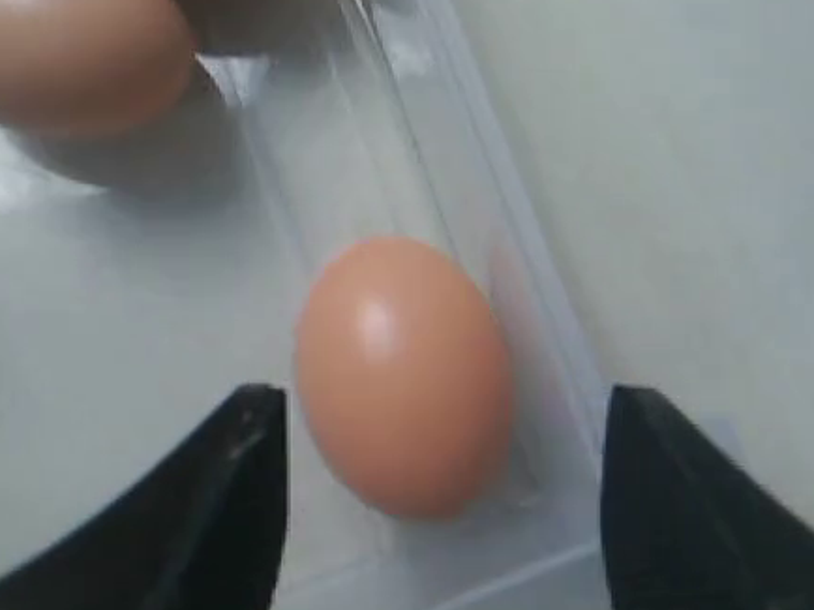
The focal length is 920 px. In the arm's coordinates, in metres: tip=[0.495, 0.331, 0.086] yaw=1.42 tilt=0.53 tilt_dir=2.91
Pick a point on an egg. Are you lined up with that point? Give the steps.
Egg: at (49, 36)
Where the gripper would land: (436, 428)
Error right in the image ~ -0.075 m
Error up in the image ~ 0.072 m
Image right, in the arm's axes = (cos(yaw), sin(yaw)) = (cos(1.42), sin(1.42)) = (0.150, 0.989)
Image up, in the arm's axes = (-sin(yaw), cos(yaw)) = (-0.989, 0.150)
Move = error right * image right + error up * image up = -0.075 * (0.150, 0.989) + 0.072 * (-0.989, 0.150) = (-0.082, -0.063) m
Goal = tip + move = (0.495, 0.331) + (-0.082, -0.063) = (0.413, 0.268) m
Distance to move = sqrt((-0.082)**2 + (-0.063)**2) = 0.103 m
Lined up (within 0.02 m)? 0.103 >= 0.02, so no
